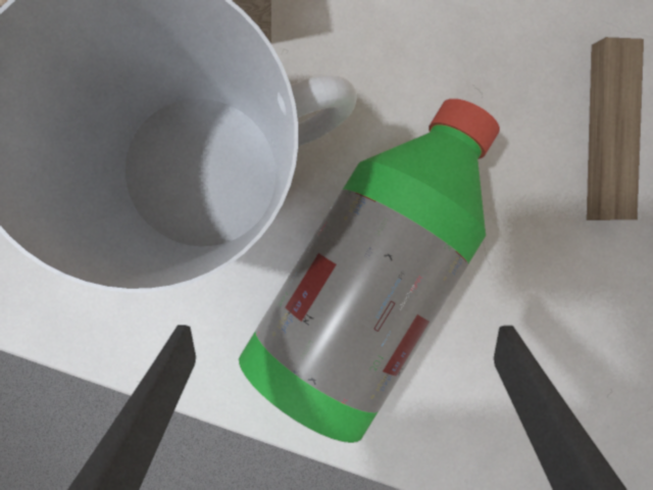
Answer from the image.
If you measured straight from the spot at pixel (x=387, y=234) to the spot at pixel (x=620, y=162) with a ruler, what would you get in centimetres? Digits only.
16.3
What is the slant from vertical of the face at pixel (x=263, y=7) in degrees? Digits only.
0
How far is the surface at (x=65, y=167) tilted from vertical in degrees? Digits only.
2
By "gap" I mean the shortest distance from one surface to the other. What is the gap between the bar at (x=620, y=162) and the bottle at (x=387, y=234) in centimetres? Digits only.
7.9
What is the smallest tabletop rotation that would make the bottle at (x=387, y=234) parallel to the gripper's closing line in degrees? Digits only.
58
